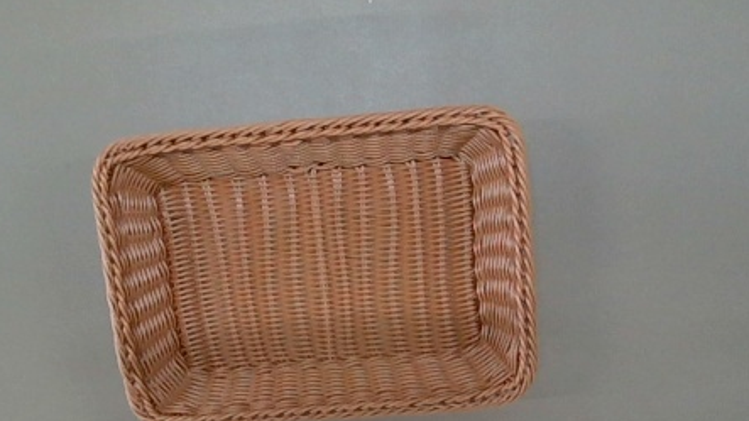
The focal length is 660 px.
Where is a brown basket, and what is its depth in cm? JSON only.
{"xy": [305, 267], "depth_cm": 58.2}
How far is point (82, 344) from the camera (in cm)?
59.9
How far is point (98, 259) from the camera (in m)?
0.584
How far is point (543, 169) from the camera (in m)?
0.564
